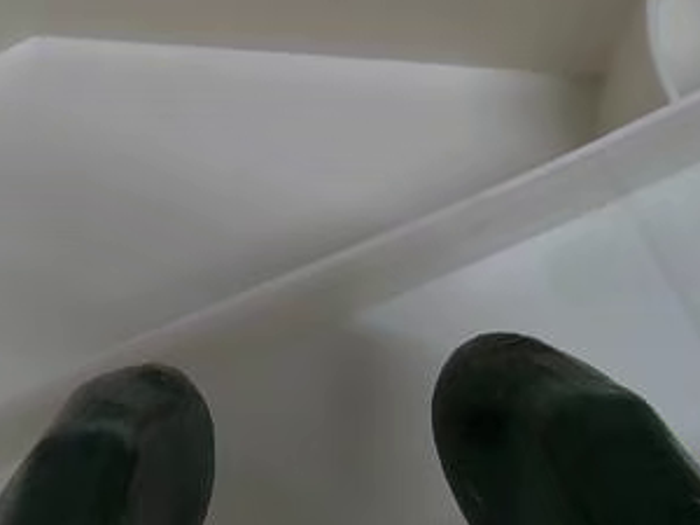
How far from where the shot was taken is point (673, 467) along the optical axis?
0.236ft

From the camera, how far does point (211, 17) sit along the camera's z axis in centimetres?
14.4

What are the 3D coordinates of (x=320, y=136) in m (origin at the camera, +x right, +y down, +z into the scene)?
(-0.005, -0.019, 0.145)

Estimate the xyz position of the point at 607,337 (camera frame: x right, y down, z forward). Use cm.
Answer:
(3.5, 1.1, 13.5)

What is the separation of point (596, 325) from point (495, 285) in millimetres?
15

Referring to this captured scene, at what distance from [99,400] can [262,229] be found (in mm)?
58

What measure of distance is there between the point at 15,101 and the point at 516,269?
8.6cm

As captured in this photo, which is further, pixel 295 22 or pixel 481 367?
pixel 295 22

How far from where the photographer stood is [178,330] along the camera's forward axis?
0.431ft

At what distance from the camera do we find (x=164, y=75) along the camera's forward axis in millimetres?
150

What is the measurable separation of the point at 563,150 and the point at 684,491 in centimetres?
7.7

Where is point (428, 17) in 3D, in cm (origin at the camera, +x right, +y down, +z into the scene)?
(1.1, -3.6, 14.0)

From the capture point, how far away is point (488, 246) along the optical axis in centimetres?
13.5

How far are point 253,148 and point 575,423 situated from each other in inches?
3.24

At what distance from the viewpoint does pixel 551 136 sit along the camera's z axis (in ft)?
0.459

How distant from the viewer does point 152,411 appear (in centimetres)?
8.3

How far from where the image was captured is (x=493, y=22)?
13.8 cm

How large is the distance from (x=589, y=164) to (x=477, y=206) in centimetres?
1.6

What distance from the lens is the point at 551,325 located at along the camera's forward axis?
136 mm

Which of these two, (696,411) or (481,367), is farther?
(696,411)

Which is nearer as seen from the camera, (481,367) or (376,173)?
(481,367)
